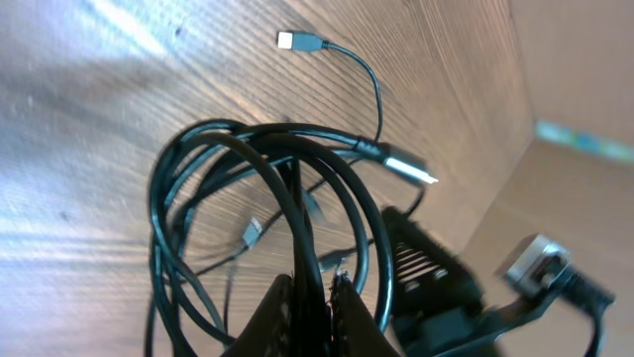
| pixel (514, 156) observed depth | 32.4 inches |
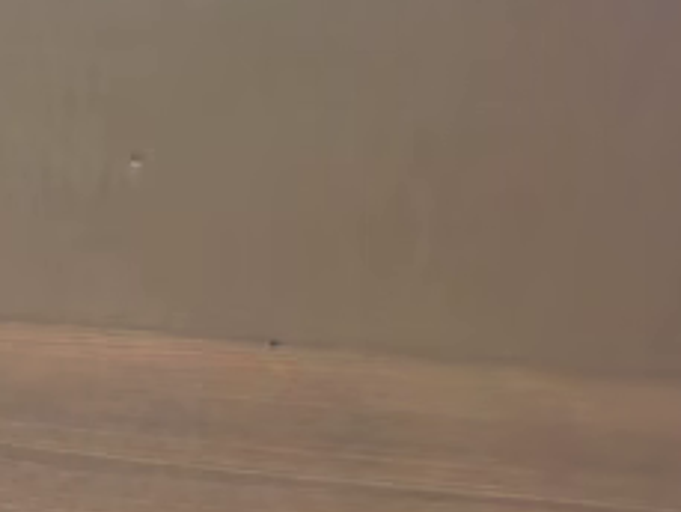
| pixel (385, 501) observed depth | 18.9 inches |
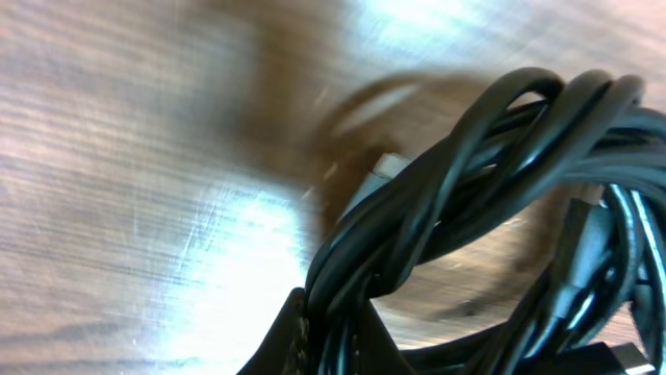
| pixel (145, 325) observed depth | 5.1 inches |
